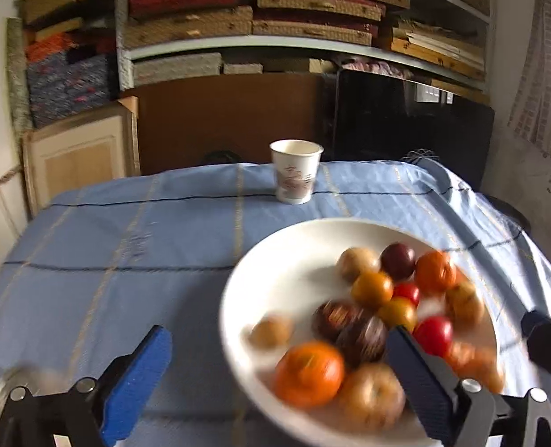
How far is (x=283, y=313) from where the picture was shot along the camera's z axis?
237 mm

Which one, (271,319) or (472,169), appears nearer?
(271,319)

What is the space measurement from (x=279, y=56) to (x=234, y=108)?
1.118 feet

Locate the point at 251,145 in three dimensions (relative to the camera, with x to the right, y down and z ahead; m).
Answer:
(-0.106, -0.351, 1.185)

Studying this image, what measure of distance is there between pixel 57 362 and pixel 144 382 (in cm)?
20.2

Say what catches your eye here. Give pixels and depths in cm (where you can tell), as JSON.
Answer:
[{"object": "big orange", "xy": [310, 375], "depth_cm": 14.9}, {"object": "paper cup", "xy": [296, 176], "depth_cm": 38.8}, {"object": "small tan fruit", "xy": [271, 332], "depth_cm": 20.1}, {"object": "white bowl", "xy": [264, 272], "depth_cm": 25.7}, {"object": "shiny can", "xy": [0, 397]}]

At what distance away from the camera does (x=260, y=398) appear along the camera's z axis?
0.469ft

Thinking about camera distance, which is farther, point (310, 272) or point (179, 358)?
point (310, 272)

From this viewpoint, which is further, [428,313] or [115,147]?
[115,147]

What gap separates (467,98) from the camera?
1089 mm

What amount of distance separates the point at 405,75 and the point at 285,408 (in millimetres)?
1538

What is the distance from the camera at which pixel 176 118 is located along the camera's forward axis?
107.6cm

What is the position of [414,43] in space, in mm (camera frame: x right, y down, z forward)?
(638, -870, 966)

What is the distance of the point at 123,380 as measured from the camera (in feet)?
0.210

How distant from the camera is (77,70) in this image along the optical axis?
0.913 metres

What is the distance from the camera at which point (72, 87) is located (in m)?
0.949

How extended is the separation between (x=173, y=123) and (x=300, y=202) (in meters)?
0.918

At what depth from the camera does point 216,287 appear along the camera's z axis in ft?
0.889
